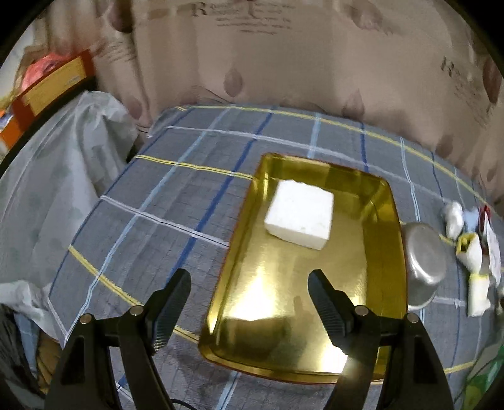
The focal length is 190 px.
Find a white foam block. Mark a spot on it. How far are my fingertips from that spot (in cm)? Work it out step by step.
Where the fingertips would meet: pixel (248, 267), depth ≈ 13.1 cm
White foam block: pixel (299, 218), depth ≈ 20.0 cm
Ahead = object depth - fingertip depth = 20.0 - 13.1 = 6.9 cm
Right of the fingertips ≈ 5.4 cm
Down from the fingertips ≈ -3.4 cm
Straight-line distance = √(ahead² + right² + down²) = √(6.9² + 5.4² + (-3.4)²) = 9.4 cm
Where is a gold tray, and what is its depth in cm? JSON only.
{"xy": [391, 252], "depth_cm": 16.9}
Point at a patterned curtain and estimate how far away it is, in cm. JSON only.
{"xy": [283, 63], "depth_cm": 30.4}
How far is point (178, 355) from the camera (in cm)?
14.5
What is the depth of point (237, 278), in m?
0.191
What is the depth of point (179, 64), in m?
0.344
